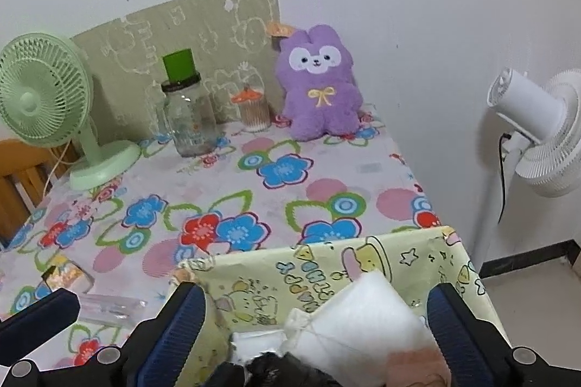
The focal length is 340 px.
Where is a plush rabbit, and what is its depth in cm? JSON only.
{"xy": [313, 65], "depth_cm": 53.4}
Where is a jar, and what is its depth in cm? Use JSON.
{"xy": [186, 116], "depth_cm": 52.4}
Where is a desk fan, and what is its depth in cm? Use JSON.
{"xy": [42, 85], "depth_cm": 37.1}
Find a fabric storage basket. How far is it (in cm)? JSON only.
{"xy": [253, 290], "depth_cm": 23.0}
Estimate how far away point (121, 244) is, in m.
0.393
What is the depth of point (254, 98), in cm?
56.2
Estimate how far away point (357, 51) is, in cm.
62.0
